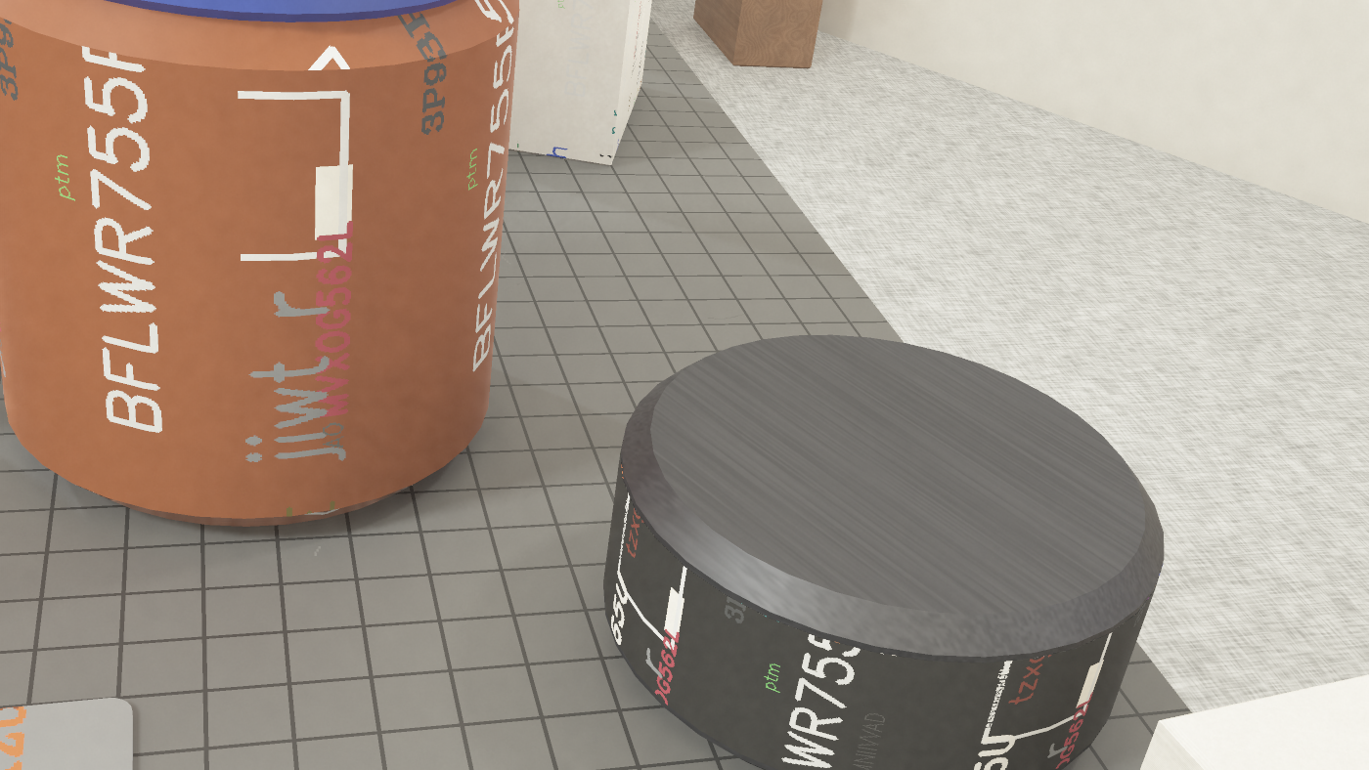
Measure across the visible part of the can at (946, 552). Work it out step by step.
True span ≈ 8.4 cm
Edges: (607, 552), (1164, 552)
Span in pixels = 1164 - 607 = 557 px
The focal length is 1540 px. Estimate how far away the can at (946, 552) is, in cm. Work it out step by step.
Distance = focal length · true span / span in pixels = 1540 · 8.4 / 557 = 23.2 cm
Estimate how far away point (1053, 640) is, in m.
0.21
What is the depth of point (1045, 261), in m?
2.49
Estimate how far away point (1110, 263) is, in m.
2.52
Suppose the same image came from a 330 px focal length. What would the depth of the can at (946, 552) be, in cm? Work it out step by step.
Distance = focal length · true span / span in pixels = 330 · 8.4 / 557 = 5.0 cm
